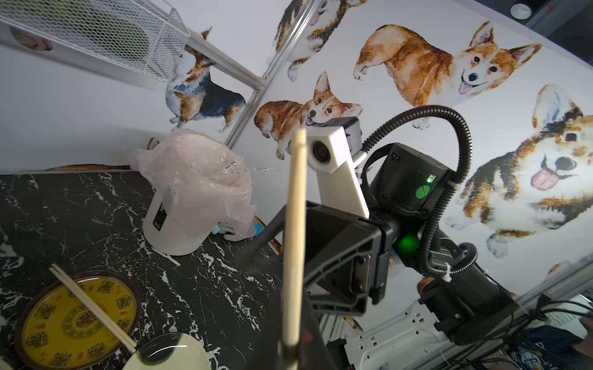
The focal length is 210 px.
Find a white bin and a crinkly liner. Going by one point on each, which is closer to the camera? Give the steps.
White bin: at (173, 233), depth ≈ 47.7 cm
Crinkly liner: at (199, 185), depth ≈ 40.6 cm
Comparison: 40.6 < 47.7
Closer: crinkly liner
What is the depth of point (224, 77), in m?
0.711
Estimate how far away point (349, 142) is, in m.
0.161
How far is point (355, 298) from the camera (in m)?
0.150
